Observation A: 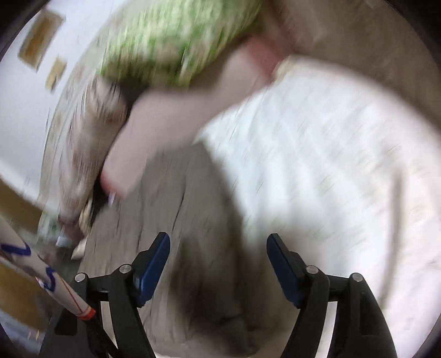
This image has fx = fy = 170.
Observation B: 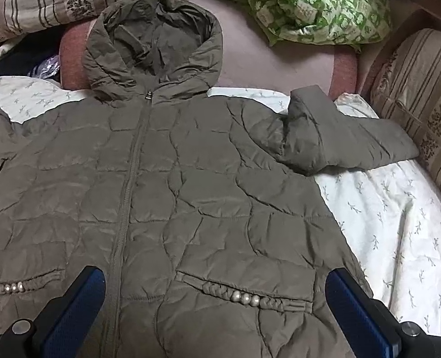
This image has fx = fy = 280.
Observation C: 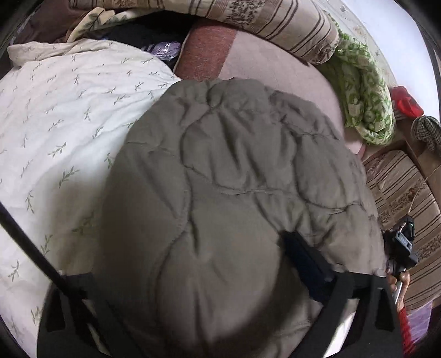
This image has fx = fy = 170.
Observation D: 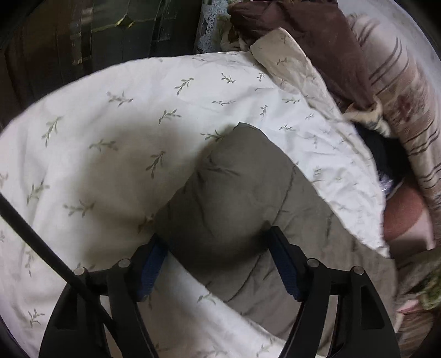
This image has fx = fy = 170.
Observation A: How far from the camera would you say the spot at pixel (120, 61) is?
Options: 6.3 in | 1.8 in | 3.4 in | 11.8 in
11.8 in
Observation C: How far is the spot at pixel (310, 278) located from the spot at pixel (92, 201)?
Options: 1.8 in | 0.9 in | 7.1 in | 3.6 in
7.1 in
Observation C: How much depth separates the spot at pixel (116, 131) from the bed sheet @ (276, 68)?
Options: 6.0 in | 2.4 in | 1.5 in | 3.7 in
6.0 in
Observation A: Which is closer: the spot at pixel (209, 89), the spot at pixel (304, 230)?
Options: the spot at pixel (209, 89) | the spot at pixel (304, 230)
the spot at pixel (304, 230)
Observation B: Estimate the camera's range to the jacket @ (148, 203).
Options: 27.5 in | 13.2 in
13.2 in
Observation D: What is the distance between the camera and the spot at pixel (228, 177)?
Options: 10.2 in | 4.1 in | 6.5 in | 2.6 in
4.1 in
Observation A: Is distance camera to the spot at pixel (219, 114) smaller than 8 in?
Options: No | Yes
No
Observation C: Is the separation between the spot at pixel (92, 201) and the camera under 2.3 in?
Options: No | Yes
No
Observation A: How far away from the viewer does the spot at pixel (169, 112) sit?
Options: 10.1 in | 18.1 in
18.1 in
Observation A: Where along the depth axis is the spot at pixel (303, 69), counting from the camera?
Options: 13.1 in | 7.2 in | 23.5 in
13.1 in
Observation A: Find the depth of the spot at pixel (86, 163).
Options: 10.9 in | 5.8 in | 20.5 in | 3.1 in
20.5 in
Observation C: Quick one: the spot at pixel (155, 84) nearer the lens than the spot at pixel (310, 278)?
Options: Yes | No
No
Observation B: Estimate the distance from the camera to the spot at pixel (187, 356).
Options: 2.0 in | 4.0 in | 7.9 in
7.9 in
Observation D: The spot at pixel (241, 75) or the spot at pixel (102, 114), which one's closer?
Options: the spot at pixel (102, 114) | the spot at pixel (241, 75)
the spot at pixel (102, 114)
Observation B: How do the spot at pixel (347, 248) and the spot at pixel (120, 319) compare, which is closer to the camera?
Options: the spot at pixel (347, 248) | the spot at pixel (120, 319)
the spot at pixel (120, 319)
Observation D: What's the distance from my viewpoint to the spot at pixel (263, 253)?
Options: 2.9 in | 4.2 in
4.2 in
